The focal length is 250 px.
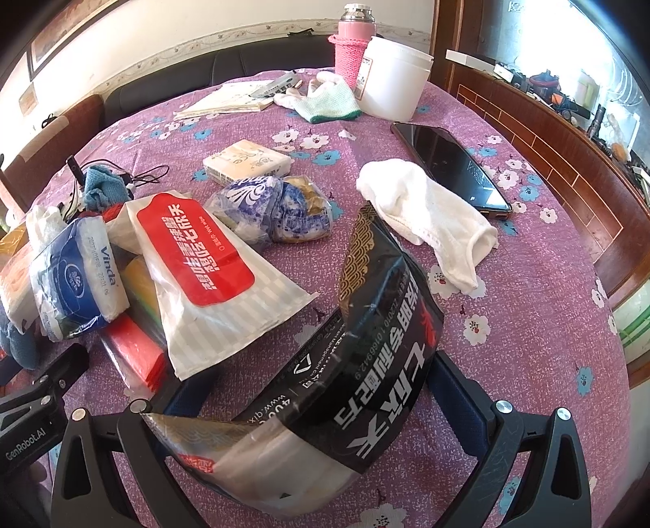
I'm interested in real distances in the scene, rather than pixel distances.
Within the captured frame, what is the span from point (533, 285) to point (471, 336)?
77mm

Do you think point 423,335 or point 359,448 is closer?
point 359,448

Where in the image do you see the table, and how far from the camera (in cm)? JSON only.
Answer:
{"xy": [528, 325], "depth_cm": 11.7}

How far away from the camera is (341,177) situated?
0.192m

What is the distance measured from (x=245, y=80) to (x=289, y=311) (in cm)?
58.1

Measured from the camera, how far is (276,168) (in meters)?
0.176

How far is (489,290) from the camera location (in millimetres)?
133

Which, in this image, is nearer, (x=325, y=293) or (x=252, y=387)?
(x=252, y=387)

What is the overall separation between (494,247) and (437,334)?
4.12 inches

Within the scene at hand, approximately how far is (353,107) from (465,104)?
1.059 m

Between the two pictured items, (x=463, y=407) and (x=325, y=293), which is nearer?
(x=463, y=407)

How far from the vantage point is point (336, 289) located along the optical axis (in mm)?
133

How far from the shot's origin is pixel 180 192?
0.614ft

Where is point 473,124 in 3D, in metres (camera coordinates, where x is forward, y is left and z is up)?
(0.228, -0.194, 0.199)

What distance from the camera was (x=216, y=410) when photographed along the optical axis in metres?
0.098

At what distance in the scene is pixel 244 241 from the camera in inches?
5.24

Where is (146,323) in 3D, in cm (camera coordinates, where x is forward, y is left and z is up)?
(10.1, 8.6, -2.1)

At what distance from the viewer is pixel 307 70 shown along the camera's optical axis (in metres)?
0.428

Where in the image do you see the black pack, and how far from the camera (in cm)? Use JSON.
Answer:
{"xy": [366, 345], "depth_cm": 6.6}
